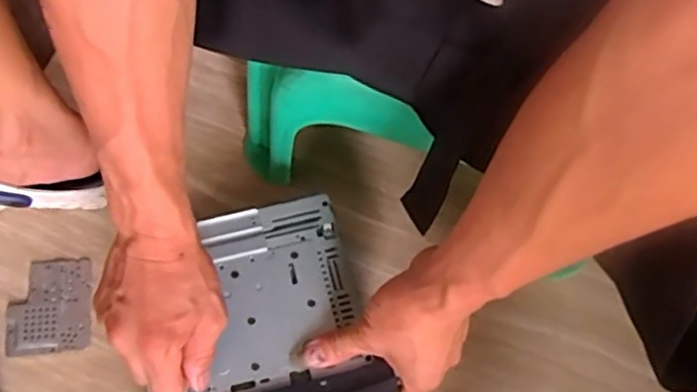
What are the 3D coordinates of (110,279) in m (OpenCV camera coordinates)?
(-0.166, 0.058, 0.439)

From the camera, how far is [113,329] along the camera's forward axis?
16.56 inches

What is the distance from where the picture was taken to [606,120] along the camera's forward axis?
0.829 ft

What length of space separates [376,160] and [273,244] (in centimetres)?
16.6

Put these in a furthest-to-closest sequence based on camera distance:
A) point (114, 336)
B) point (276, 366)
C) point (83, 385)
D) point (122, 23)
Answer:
point (83, 385), point (276, 366), point (114, 336), point (122, 23)

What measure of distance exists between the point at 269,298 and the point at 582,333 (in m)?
0.313

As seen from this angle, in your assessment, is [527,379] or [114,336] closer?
[114,336]

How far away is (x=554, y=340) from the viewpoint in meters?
0.617

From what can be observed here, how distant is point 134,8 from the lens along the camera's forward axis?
1.108ft

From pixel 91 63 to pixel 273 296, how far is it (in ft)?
0.764

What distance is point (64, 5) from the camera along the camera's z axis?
1.077 feet

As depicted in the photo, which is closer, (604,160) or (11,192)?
(604,160)

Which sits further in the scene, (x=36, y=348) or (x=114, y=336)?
(x=36, y=348)

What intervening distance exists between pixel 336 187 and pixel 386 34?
0.314m

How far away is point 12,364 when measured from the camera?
0.568 metres

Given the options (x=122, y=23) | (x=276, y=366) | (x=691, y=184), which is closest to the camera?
(x=691, y=184)

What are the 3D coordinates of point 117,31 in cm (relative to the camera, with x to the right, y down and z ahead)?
(-12.2, -8.6, 34.1)

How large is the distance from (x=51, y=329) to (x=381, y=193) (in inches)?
13.34

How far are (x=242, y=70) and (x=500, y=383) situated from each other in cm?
41.4

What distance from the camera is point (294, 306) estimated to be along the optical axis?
50.6cm

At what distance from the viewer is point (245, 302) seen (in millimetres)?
505

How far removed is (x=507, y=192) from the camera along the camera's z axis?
316 mm

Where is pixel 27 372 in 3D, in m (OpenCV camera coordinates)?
(-0.293, 0.162, 0.567)
